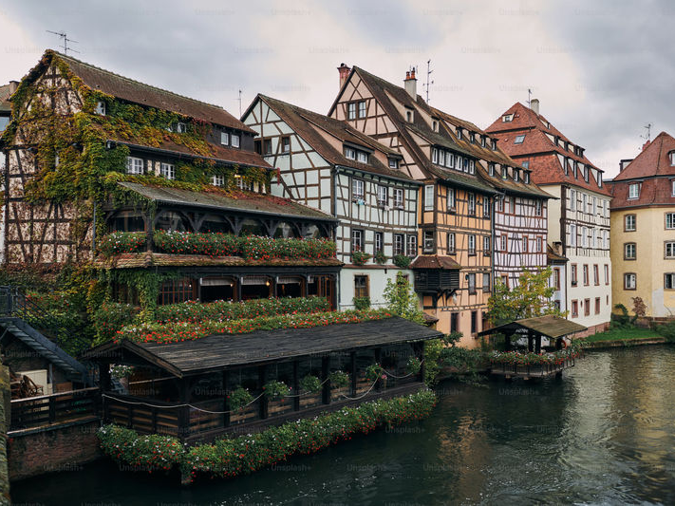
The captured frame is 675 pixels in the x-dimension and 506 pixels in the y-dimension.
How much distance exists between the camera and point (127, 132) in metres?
23.7

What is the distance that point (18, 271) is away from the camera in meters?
24.0

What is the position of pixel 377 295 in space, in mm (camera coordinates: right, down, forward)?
(2031, 2177, 31202)

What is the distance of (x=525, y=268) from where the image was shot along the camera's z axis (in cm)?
4035

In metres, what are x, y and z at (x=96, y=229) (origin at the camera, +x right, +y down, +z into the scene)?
(-8.90, -0.88, 22.46)

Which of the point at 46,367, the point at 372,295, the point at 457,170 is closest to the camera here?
the point at 46,367

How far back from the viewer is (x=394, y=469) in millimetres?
18352

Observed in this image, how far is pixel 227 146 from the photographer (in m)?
29.6

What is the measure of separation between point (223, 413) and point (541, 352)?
2035cm

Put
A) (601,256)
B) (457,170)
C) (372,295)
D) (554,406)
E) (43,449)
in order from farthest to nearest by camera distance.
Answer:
(601,256) > (457,170) > (372,295) > (554,406) > (43,449)

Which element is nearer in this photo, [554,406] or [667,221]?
[554,406]

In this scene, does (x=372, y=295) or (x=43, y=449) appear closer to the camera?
(x=43, y=449)

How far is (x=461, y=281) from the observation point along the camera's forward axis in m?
35.1

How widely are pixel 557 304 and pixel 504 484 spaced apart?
27.9 meters

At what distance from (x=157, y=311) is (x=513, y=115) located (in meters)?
37.3

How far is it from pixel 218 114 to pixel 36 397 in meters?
17.3

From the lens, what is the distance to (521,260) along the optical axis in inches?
1605

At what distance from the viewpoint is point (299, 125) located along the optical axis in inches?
1232

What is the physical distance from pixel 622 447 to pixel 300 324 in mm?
11667

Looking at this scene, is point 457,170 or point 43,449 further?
point 457,170

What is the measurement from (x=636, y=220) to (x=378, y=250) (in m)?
31.6

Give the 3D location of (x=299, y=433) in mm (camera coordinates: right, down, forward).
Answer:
(-1165, 5530, 18736)

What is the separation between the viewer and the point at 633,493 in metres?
16.7
